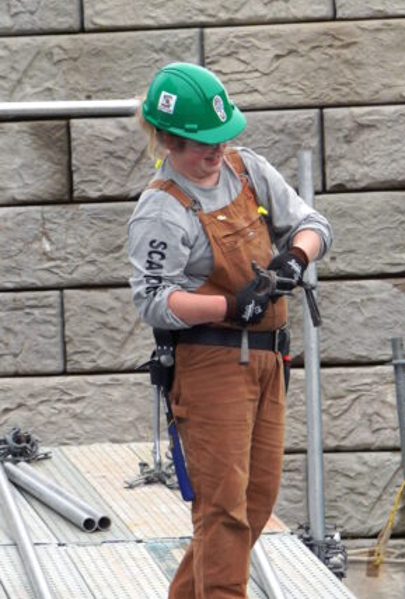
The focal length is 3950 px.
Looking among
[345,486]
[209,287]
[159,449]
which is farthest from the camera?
[345,486]

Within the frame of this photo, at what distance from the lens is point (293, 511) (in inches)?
884

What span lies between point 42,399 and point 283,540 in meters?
7.14

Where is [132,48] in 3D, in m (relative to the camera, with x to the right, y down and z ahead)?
(-0.40, -1.44, 22.70)

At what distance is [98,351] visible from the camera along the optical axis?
22411 millimetres

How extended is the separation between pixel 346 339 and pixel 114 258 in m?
1.40

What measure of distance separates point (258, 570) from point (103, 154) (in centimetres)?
870

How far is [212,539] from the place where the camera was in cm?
1235

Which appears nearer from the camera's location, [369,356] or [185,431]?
[185,431]

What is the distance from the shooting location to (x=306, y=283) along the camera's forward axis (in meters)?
12.4

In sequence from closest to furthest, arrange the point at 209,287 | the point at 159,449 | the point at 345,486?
1. the point at 209,287
2. the point at 159,449
3. the point at 345,486

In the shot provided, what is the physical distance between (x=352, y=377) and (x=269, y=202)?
32.0 feet

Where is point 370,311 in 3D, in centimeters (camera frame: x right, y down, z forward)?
(95, 7, 2239)

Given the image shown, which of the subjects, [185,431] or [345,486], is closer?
[185,431]

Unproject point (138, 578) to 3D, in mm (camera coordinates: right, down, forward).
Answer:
(-236, 1024, 14445)

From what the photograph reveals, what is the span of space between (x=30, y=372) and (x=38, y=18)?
2.05 meters

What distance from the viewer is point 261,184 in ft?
41.3

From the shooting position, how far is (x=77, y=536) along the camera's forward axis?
1504 centimetres

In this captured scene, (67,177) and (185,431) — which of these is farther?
(67,177)

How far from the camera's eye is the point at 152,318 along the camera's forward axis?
11.9 metres

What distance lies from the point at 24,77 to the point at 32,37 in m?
0.25

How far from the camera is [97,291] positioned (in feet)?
73.7

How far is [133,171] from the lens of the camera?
22540mm
